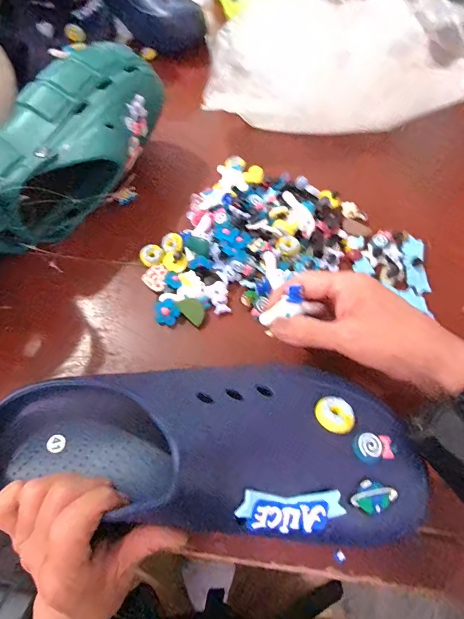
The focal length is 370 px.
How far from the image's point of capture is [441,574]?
0.815ft

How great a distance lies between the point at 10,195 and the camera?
0.321 m

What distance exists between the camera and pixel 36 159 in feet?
1.125

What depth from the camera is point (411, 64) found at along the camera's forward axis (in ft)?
1.413

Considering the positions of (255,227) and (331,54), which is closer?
(255,227)

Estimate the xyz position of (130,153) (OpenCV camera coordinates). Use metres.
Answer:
(-0.112, -0.172, 0.410)

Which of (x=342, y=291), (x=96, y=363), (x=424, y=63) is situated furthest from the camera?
(x=424, y=63)

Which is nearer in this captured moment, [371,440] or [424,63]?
[371,440]

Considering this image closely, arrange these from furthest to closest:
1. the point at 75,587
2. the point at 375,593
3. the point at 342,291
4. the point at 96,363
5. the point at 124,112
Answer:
1. the point at 375,593
2. the point at 124,112
3. the point at 96,363
4. the point at 342,291
5. the point at 75,587

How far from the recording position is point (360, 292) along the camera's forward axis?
0.260 meters

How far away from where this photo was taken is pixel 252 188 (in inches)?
17.12

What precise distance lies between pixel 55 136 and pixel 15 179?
0.064m

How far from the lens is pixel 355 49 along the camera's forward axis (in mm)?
437

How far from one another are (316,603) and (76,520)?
16.90 inches

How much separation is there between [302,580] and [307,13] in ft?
2.325

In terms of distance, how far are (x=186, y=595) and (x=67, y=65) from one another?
621mm

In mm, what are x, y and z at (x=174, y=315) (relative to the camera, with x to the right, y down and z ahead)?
(-54, 6, 353)

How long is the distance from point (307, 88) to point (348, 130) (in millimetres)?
72

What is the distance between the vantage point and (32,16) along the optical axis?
0.562m

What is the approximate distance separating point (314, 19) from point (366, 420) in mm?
448

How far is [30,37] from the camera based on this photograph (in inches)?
22.45

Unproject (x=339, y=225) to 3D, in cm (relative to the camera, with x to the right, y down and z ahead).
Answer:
(11.4, -8.8, 39.3)
